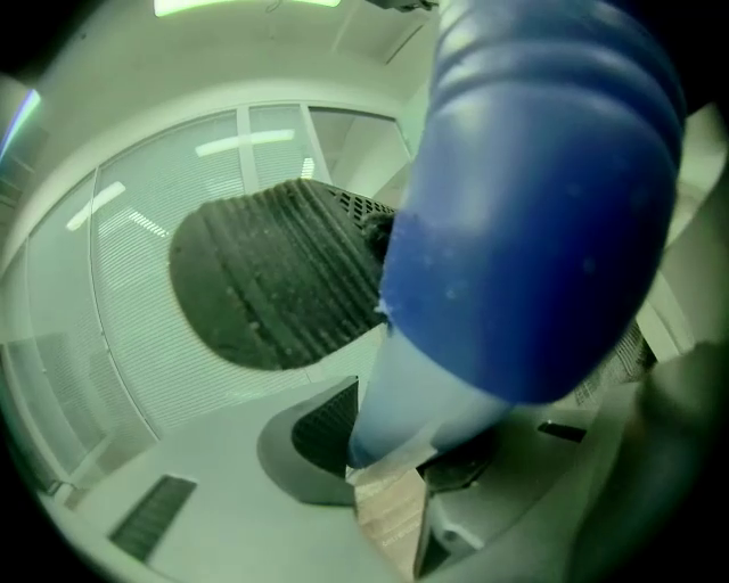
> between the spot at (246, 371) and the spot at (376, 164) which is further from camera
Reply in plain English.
The spot at (376, 164) is the more distant one.
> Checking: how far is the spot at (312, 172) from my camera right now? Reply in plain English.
Its depth is about 983mm.
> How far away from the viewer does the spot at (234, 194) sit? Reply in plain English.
Estimated at 769mm.
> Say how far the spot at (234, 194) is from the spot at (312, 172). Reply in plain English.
Looks like 513mm.
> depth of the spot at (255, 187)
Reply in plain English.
About 824mm.
